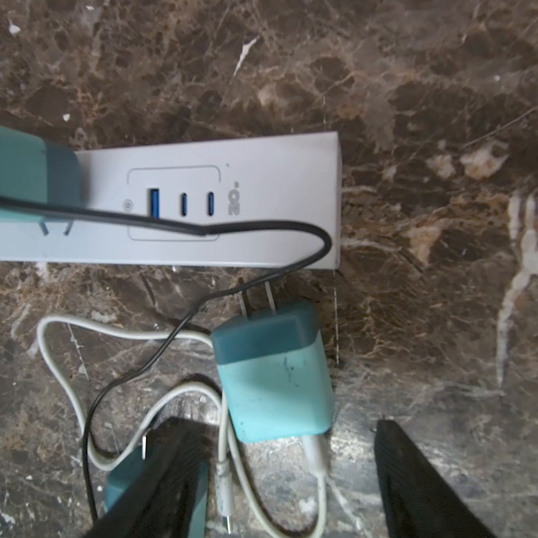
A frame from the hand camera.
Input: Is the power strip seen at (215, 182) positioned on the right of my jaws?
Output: no
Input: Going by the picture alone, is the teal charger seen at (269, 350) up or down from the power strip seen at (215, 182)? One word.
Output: down
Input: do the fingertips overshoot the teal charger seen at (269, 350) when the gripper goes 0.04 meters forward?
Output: yes
